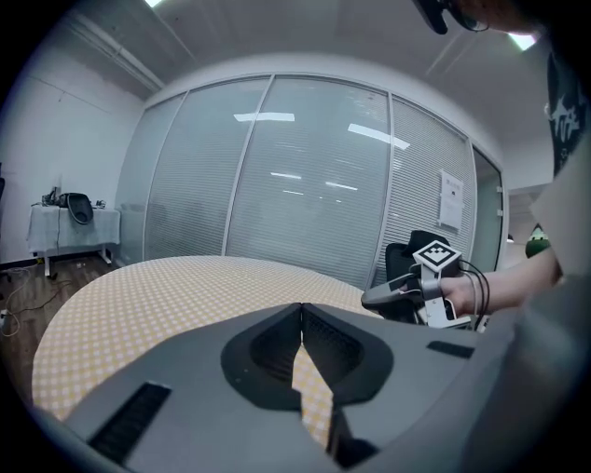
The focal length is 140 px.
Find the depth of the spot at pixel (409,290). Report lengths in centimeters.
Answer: The camera is 18.4 centimeters from the spot at pixel (409,290).
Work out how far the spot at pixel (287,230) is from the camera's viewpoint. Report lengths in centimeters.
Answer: Around 96.8 centimeters.
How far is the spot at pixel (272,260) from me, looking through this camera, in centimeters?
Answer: Roughly 98.6 centimeters.
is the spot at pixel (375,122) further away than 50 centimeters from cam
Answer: Yes
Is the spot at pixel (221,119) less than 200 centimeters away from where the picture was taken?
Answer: Yes
